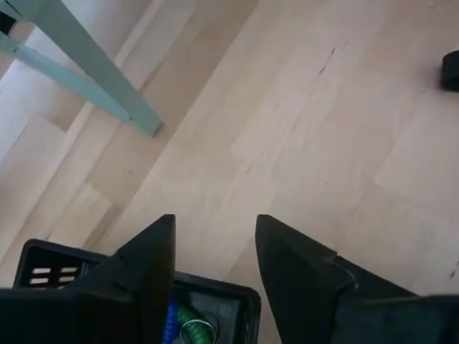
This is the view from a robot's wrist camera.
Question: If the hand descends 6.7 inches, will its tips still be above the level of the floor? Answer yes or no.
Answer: No.

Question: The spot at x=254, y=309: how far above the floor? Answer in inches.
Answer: 2.2 inches.

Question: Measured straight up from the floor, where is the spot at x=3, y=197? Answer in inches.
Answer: 0.0 inches.

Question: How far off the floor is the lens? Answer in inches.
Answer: 8.8 inches.

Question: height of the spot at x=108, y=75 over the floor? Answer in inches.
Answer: 3.4 inches.

